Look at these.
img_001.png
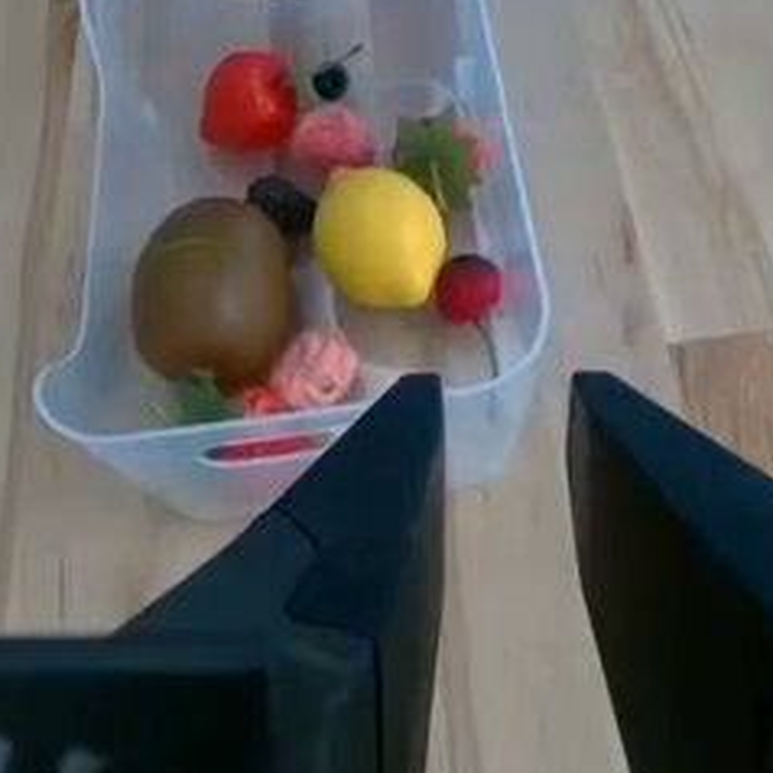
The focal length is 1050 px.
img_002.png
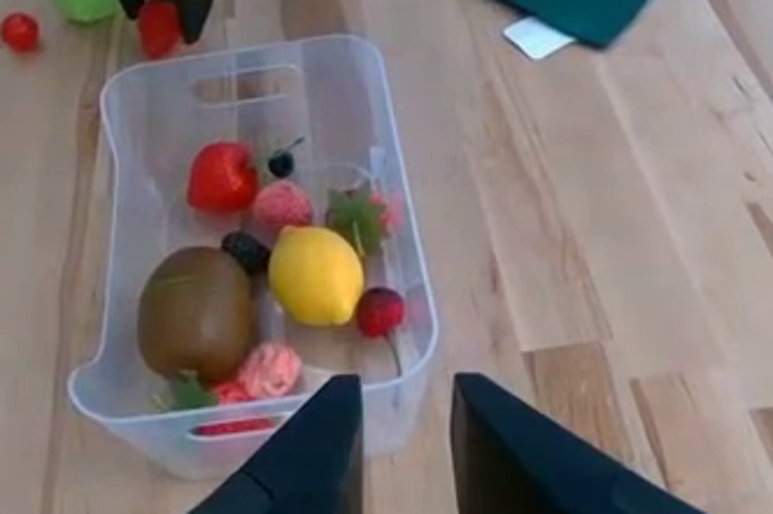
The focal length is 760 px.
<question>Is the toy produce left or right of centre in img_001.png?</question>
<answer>left</answer>
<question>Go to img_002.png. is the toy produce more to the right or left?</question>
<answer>left</answer>
